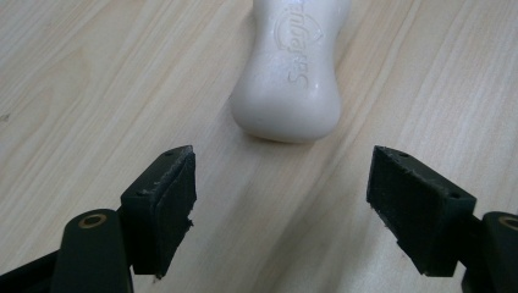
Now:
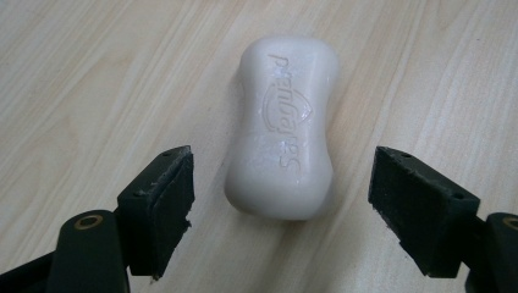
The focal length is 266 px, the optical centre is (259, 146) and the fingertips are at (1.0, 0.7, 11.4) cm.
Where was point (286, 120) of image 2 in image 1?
[297, 41]
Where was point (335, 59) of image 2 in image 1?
out of view
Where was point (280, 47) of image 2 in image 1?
out of view
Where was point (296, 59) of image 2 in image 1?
out of view
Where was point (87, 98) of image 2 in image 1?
[101, 31]
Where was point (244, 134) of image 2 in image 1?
[255, 53]
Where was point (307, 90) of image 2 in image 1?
[318, 15]
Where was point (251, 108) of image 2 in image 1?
[262, 30]
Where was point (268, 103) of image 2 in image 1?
[280, 25]
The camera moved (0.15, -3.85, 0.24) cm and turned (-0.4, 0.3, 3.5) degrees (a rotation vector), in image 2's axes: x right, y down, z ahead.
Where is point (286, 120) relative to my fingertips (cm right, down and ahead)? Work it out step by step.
Same point in image 1: (297, 41)
Lens distortion: small
With the camera's turn undone = (297, 41) rotated by (0.4, -0.3, -3.5) degrees = (289, 37)
Parallax in y = 37 - 120 = -83 px
Pixels from centre = 37 - 146 = -109 px
Depth = (focal length × move down - pixels from centre × move ahead) / parallax = (266 × (-3.85) - (-109) × 0.24) / (-83) = (-1024.1 - (-26.16)) / (-83) = -997.94 / (-83) = 12.0 cm
Right of the camera = (x - centre x) × depth / focal length = (286 - 259) × 12.0 / 266 = 1.2 cm
Down from the camera = (y - centre y) × depth / focal length = (120 - 146) × 12.0 / 266 = -1.2 cm
From the fingertips = (right, down, depth) - fingertips = (1.2, -1.2, 12.0) - (1.0, 0.7, 11.4) = (0.2, -1.9, 0.6) cm
If I closed now, would that point be between the fingertips? maybe
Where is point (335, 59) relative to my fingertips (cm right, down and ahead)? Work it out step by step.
Same point in image 1: out of view, so can't triangulate
Estimated depth ≈ 13.2 cm
Right of the camera = (x - centre x) × depth / focal length = (335 - 259) × 13.2 / 266 = 3.8 cm
Down from the camera = (y - centre y) × depth / focal length = (59 - 146) × 13.2 / 266 = -4.3 cm
From the fingertips = (right, down, depth) - fingertips = (3.8, -4.3, 13.2) - (1.0, 0.7, 11.4) = (2.8, -5.0, 1.8) cm
If I closed now, would that point be between the fingertips? no
